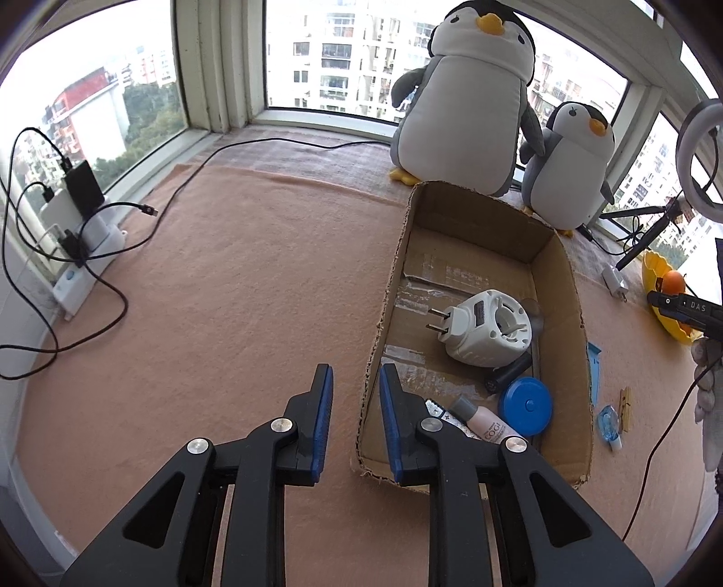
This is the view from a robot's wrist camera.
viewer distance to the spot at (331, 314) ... 23.2cm
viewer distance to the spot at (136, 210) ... 28.6cm
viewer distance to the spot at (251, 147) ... 38.5cm
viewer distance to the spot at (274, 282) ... 24.4cm
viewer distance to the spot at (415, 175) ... 34.3cm
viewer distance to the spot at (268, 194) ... 31.4cm
